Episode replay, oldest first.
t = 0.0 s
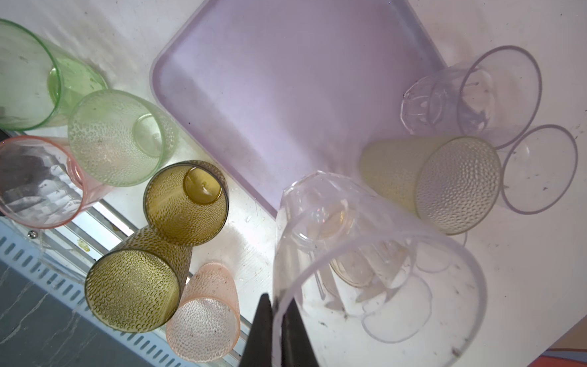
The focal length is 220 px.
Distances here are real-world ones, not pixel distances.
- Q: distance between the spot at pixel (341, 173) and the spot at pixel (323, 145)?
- approx. 0.042 m
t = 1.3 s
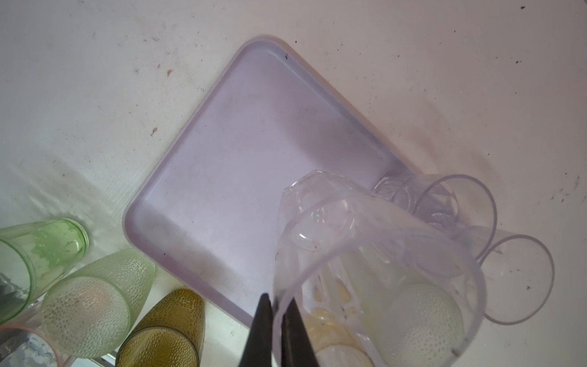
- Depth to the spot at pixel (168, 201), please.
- approx. 0.247 m
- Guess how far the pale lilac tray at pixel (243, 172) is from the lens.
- approx. 0.258 m
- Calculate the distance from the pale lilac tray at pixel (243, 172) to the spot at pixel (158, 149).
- approx. 0.100 m
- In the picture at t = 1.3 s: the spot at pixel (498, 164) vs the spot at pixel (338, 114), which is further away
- the spot at pixel (498, 164)
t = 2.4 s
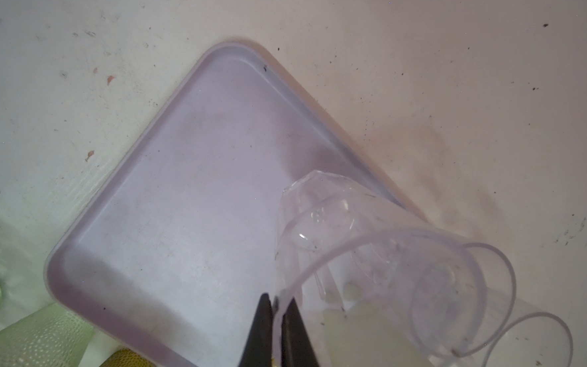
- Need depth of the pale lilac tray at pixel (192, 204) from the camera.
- approx. 0.199 m
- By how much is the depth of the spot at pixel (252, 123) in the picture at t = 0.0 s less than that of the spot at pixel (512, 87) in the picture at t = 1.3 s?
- 0.054 m
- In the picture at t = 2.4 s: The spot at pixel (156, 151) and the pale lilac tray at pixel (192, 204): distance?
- approx. 0.054 m
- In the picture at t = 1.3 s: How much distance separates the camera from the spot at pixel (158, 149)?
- approx. 0.241 m
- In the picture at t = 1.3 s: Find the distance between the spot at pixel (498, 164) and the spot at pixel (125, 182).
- approx. 0.470 m
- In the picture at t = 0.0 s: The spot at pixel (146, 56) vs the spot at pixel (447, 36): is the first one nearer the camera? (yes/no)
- yes
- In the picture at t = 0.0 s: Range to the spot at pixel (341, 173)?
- approx. 0.291 m
